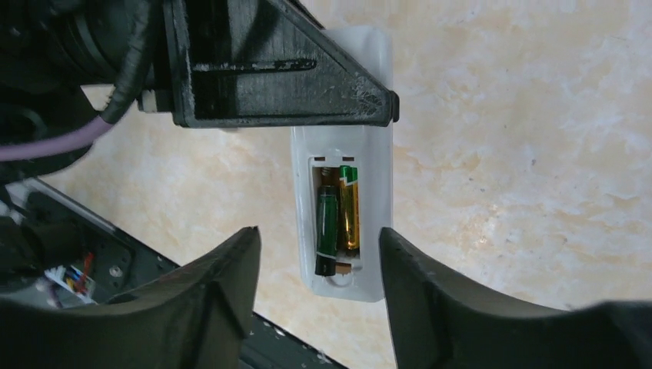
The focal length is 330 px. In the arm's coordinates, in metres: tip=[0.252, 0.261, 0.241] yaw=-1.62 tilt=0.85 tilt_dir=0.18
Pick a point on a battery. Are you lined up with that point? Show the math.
Battery: at (327, 192)
Where the gripper would land, going straight down: (322, 229)
Offset right in the picture ≈ 0.002 m
Offset up in the picture ≈ 0.017 m
Picture right, in the arm's axes = (cos(yaw), sin(yaw)) = (cos(-1.62), sin(-1.62)) = (-0.049, -0.999)
Picture up, in the arm's axes = (-sin(yaw), cos(yaw)) = (0.999, -0.049)
Move = offset right × picture right + offset up × picture up = 0.002 × (-0.049, -0.999) + 0.017 × (0.999, -0.049) = (0.017, -0.003) m
New position = tip + move = (0.252, 0.261) + (0.017, -0.003) = (0.269, 0.258) m
Length of the move = √(0.017² + (-0.003)²) = 0.017 m
Lined up (within 0.02 m)? 0.017 < 0.02, so yes
